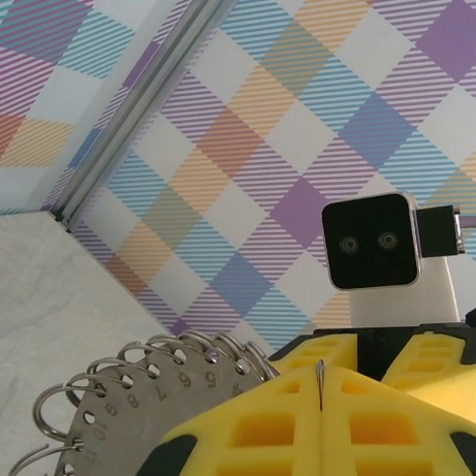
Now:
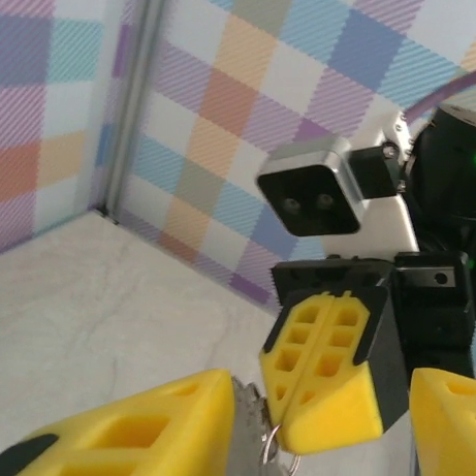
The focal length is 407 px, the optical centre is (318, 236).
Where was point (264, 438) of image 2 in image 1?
moved
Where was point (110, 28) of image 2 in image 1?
[140, 39]
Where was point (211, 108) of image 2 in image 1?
[211, 143]
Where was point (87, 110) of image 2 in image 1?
[84, 107]
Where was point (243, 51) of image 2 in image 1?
[260, 99]
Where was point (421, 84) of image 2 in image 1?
[421, 174]
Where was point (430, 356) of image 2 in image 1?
hidden
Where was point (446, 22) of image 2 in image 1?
[455, 126]
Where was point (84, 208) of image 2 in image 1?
[38, 205]
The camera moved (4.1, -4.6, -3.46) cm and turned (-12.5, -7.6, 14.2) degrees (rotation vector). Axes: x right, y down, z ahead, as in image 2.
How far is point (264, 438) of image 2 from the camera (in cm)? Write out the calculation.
In image 1: it moved, so can't triangulate
Depth by eye ~ 14.6 cm
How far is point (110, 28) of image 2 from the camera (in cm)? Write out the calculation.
In image 1: (140, 39)
Lens distortion: small
With the camera's turn undone = (140, 39) rotated by (12.5, 7.6, -14.2) degrees = (127, -18)
Disparity in y = -18 - 28 = -46 px
Pixels from centre = -18 - 236 = -254 px
Depth = (focal length * move down - pixels from centre * move ahead) / disparity = (407 * (-4.6) - (-254) * (-3.46)) / (-46) = (-1872.2 - 878.84) / (-46) = -2751.04 / (-46) = 59.8 cm
